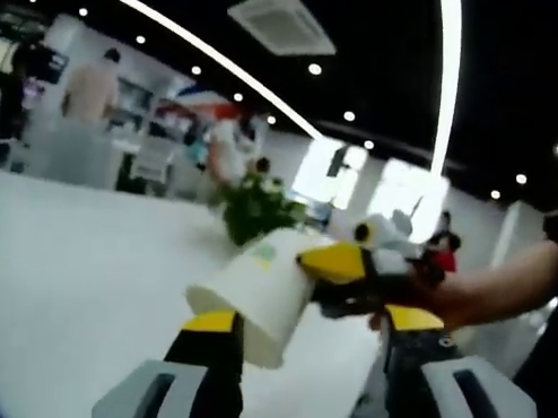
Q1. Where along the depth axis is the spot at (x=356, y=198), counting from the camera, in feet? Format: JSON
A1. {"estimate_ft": 17.0}

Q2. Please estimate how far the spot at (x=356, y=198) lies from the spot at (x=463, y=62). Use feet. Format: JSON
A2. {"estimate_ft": 12.5}

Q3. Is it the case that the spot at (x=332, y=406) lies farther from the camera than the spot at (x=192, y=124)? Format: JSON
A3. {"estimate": false}

